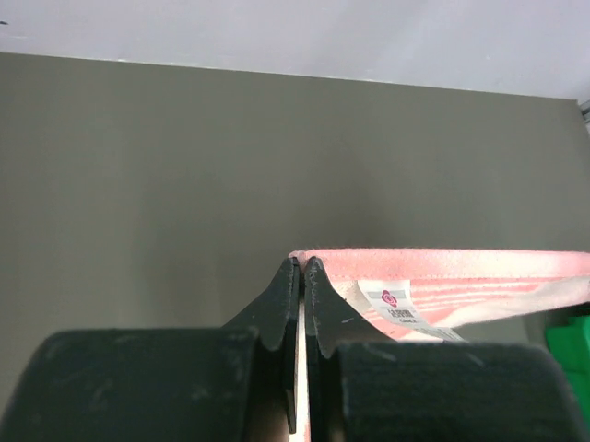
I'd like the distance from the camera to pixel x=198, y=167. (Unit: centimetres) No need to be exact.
Around 37 cm.
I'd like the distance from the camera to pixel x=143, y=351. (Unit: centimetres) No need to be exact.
Around 3 cm.
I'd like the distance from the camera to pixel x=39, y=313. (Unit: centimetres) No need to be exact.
Around 30 cm.
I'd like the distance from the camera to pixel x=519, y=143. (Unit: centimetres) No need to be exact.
Around 54 cm.
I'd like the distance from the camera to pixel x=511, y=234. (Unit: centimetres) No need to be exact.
Around 49 cm.
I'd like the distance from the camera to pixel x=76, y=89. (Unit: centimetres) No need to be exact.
Around 35 cm.
